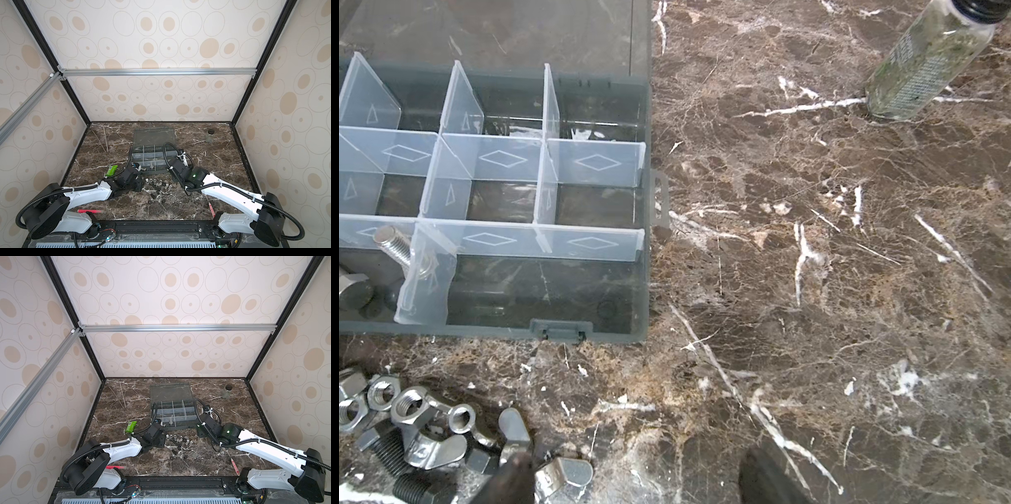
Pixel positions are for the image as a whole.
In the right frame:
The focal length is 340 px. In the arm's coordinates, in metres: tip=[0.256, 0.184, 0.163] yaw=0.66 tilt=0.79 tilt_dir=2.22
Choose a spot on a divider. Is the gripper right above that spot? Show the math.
Divider: at (426, 282)
Spot straight below the gripper: (631, 426)
Error right in the image: about -0.138 m
Error up in the image: about 0.087 m
Image right, in the arm's axes = (cos(yaw), sin(yaw)) = (cos(0.66), sin(0.66)) = (0.790, 0.613)
Image up, in the arm's axes = (-sin(yaw), cos(yaw)) = (-0.613, 0.790)
Move = error right * image right + error up * image up = -0.138 * (0.790, 0.613) + 0.087 * (-0.613, 0.790) = (-0.162, -0.016) m
New position = tip + move = (0.256, 0.184) + (-0.162, -0.016) = (0.094, 0.168) m
Length of the move = sqrt((-0.162)^2 + (-0.016)^2) = 0.163 m
Lined up (within 0.02 m)? 0.163 >= 0.02, so no
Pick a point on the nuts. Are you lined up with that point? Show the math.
Nuts: at (379, 395)
Spot straight below the gripper: (631, 426)
Error right in the image: about -0.176 m
Error up in the image: about 0.020 m
Image right, in the arm's axes = (cos(yaw), sin(yaw)) = (cos(0.66), sin(0.66)) = (0.790, 0.613)
Image up, in the arm's axes = (-sin(yaw), cos(yaw)) = (-0.613, 0.790)
Move = error right * image right + error up * image up = -0.176 * (0.790, 0.613) + 0.020 * (-0.613, 0.790) = (-0.151, -0.092) m
New position = tip + move = (0.256, 0.184) + (-0.151, -0.092) = (0.105, 0.092) m
Length of the move = sqrt((-0.151)^2 + (-0.092)^2) = 0.177 m
Lined up (within 0.02 m)? 0.177 >= 0.02, so no
